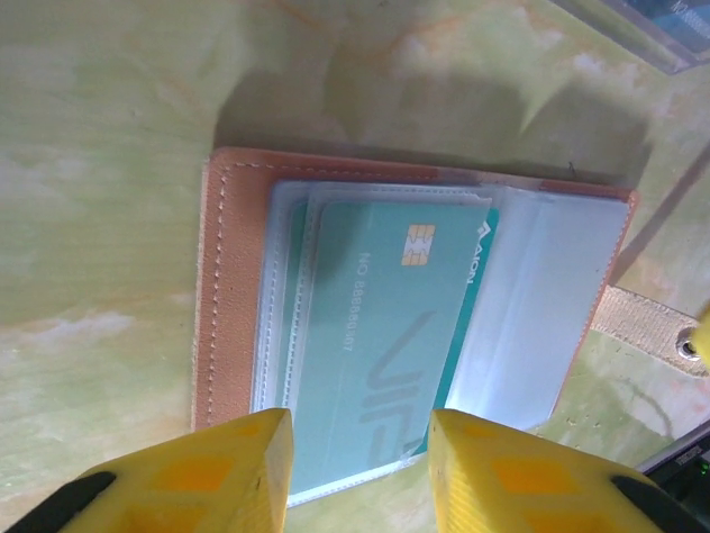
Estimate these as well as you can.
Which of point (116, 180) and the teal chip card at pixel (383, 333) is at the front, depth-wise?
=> point (116, 180)
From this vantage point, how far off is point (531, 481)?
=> roughly 6.7 centimetres
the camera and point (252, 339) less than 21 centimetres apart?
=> yep
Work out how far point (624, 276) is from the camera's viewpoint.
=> roughly 20.0 centimetres
